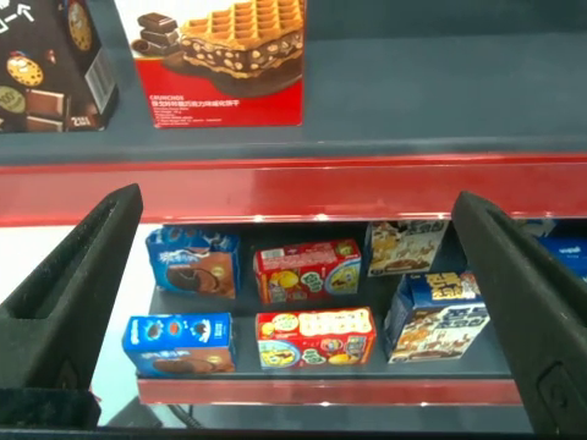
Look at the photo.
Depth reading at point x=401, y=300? approximately 482 mm
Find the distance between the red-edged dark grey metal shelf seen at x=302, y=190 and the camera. approximately 247 mm
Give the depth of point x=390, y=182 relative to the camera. approximately 247 mm
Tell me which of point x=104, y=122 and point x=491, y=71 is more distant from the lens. point x=491, y=71
